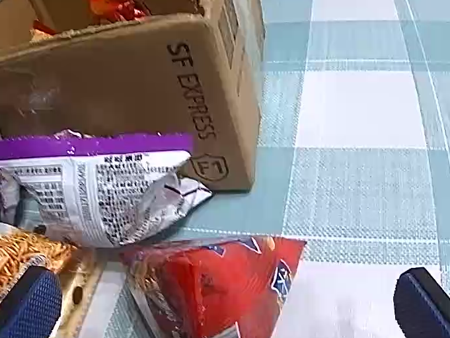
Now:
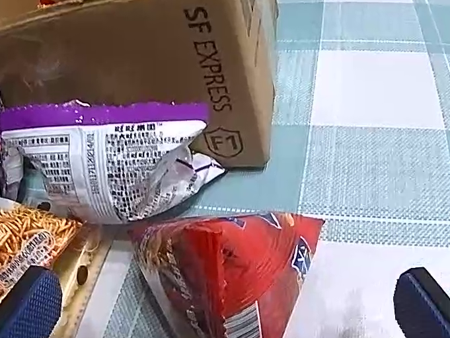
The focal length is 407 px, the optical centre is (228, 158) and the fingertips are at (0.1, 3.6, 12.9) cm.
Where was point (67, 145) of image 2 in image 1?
[59, 175]
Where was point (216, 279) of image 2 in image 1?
[195, 305]
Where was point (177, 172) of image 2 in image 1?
[165, 197]
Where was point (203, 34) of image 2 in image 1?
[186, 68]
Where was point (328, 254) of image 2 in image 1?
[310, 274]
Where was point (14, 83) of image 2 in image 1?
[9, 112]
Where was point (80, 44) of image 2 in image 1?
[71, 77]
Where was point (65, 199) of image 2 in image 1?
[59, 225]
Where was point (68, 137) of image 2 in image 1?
[61, 168]
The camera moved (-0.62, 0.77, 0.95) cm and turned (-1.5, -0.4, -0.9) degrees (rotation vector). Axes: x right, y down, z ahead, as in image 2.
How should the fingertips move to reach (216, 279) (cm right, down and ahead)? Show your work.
Same point in image 1: (195, 305)
Lens distortion: small
Without the rotation = (195, 305) rotated by (1.5, 0.4, 0.9) degrees = (196, 292)
Shift in x = 196 - 216 = -20 px
Pixels from centre = 196 - 228 = -32 px
Depth = (focal length * move right - pixels from centre * move ahead) / shift = (407 * (-0.62) - (-32) * 0.95) / (-20) = (-252.34 - (-30.4)) / (-20) = -221.94 / (-20) = 11.1 cm
Right of the camera = (x - centre x) * depth / focal length = (216 - 228) * 11.1 / 407 = -0.3 cm
Down from the camera = (y - centre y) * depth / focal length = (279 - 158) * 11.1 / 407 = 3.3 cm
Offset = (right, down, depth) - fingertips = (-0.3, 3.3, 11.1) - (0.1, 3.6, 12.9) = (-0.4, -0.3, -1.8) cm
Would the fingertips close on that exact spot? yes
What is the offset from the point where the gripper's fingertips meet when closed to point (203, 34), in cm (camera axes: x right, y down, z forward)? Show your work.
Same point in image 1: (186, 68)
Lens distortion: too large to triangulate
Estimated depth: about 16.9 cm
Right of the camera: about -1.1 cm
Down from the camera: about -5.3 cm
Offset = (right, down, depth) - fingertips = (-1.1, -5.3, 16.9) - (0.1, 3.6, 12.9) = (-1.2, -8.9, 4.0) cm
Would the fingertips close on that exact spot? no
